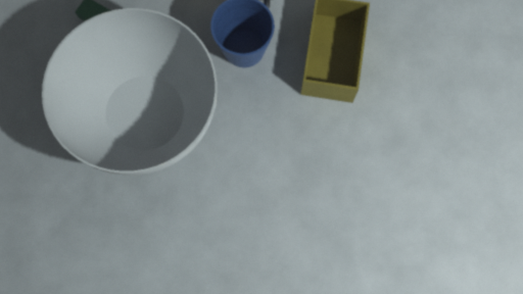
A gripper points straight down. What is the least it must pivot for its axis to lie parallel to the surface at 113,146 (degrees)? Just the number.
43
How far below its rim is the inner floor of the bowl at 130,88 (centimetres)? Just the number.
11.3
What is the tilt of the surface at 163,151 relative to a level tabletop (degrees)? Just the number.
49
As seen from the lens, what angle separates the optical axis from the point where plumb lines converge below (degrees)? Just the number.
13
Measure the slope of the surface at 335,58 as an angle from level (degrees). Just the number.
0
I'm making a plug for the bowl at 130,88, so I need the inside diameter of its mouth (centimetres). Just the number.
22.0
